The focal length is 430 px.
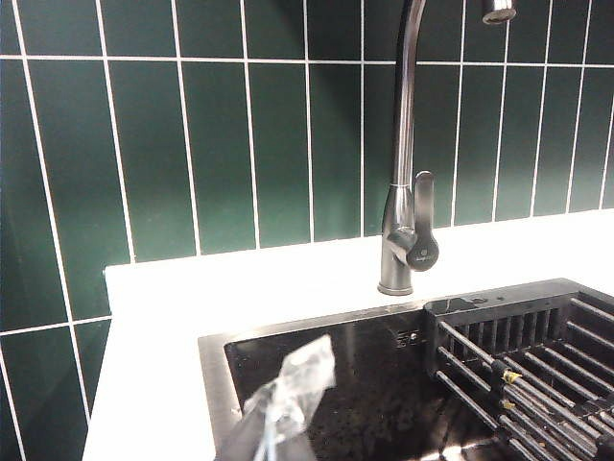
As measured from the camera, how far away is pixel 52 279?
50.0 cm

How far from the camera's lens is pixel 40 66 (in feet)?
1.487

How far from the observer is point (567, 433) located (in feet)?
1.122

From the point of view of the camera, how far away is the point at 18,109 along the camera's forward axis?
1.492 ft

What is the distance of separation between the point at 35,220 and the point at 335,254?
360mm

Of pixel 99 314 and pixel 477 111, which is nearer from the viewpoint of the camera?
pixel 99 314

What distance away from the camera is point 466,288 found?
58.5 centimetres

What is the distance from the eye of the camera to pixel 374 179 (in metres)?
0.611

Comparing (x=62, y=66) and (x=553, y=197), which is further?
(x=553, y=197)

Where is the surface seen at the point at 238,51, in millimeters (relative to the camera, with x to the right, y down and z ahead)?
(-91, -212, 514)

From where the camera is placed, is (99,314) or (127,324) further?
(99,314)

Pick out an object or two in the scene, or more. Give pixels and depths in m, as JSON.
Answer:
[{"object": "sink", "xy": [216, 385], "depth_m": 0.370}, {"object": "rack", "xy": [528, 356], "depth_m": 0.539}, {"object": "faucet", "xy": [403, 192], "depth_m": 0.534}]

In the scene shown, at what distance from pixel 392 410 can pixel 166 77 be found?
1.542 ft

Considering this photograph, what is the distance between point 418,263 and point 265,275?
8.01 inches

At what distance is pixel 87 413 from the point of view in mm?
545

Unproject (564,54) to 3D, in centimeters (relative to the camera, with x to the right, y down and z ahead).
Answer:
(38.2, -27.2, 67.1)

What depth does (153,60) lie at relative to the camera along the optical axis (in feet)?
1.598

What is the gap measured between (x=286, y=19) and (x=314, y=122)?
0.124 m
